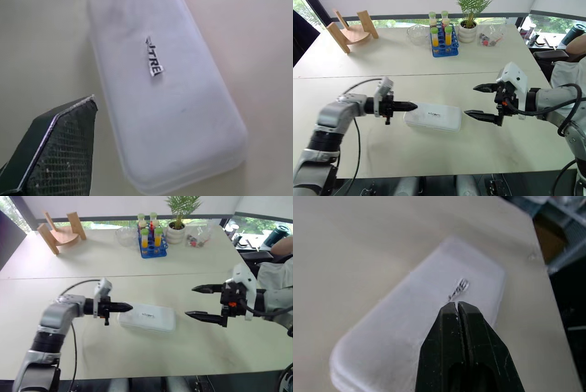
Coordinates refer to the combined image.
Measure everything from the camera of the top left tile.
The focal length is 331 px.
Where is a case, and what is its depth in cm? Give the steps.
Pixel: (164, 83)
Endpoints: (105, 98), (213, 62)
Apparent span = sqrt((213 - 105)^2 + (98 - 62)^2) = 114 px
Real span ≈ 9.0 cm
Depth = focal length * real span / apparent span = 331 * 9.0 / 114 = 26.1 cm
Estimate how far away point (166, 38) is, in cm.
27.8
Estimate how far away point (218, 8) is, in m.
0.32
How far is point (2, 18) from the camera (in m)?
0.32
